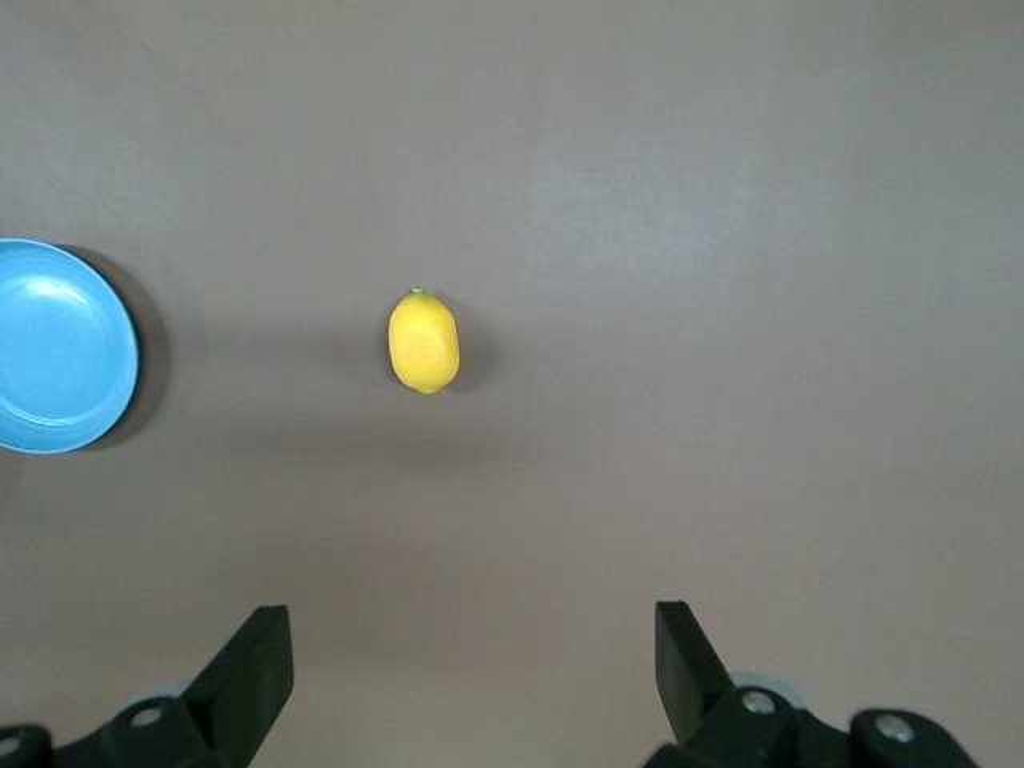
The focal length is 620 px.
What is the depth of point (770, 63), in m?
0.525
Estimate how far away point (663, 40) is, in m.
0.525
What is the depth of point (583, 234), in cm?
55.6
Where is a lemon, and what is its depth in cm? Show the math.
Pixel: (421, 328)
Edge pixels: (424, 290), (424, 392)
Size in pixels = 392 - 290 = 102 px
True size ≈ 9.1 cm
Distance = focal length · true size / size in pixels = 620 · 9.1 / 102 = 55.3 cm
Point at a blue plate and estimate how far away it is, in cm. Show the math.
Pixel: (69, 348)
Edge pixels: (69, 253), (69, 450)
Size in pixels = 450 - 253 = 197 px
True size ≈ 18.5 cm
Distance = focal length · true size / size in pixels = 620 · 18.5 / 197 = 58.2 cm
